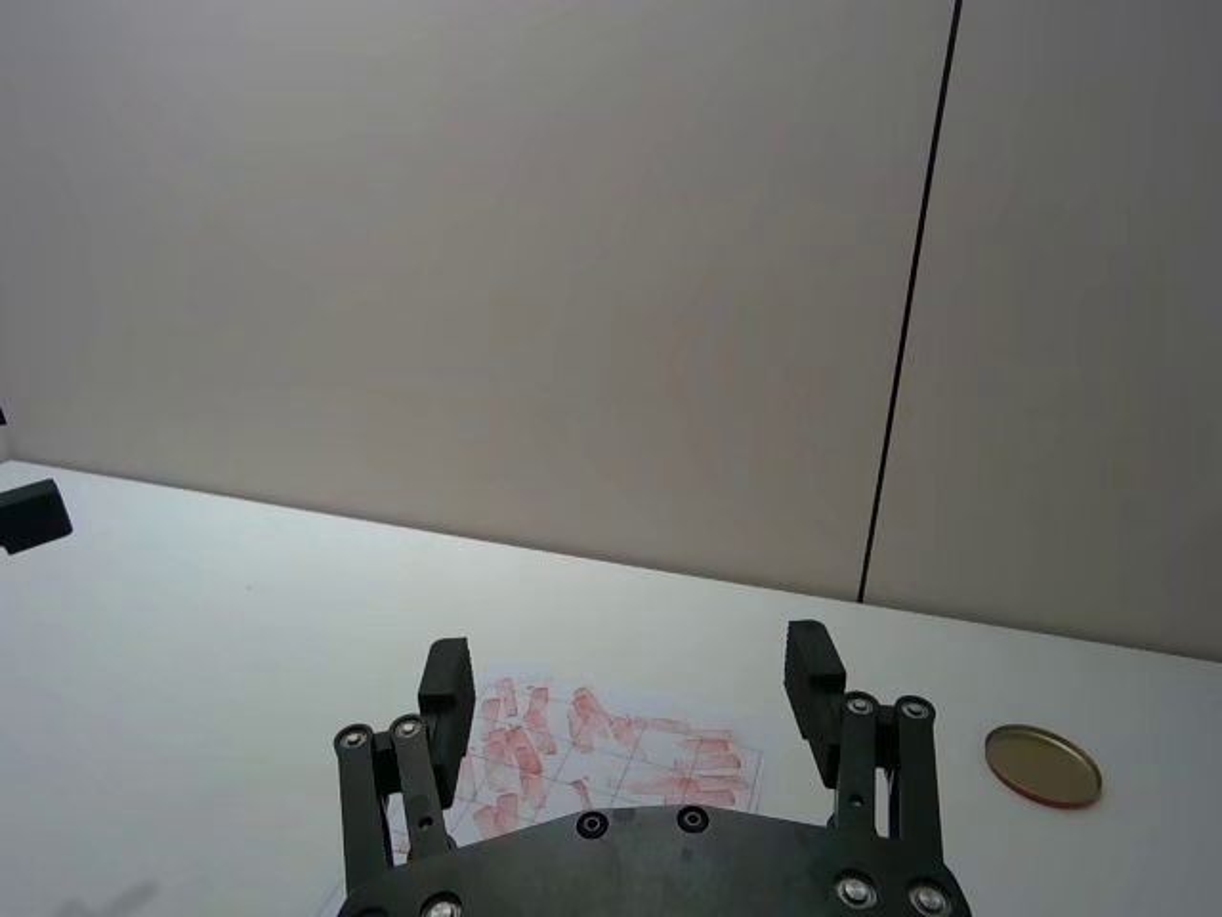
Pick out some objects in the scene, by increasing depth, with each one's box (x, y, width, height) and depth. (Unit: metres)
- gold jar lid: [985, 724, 117, 84]; 0.467 m
- white paper sheet: [388, 672, 374, 193]; 0.481 m

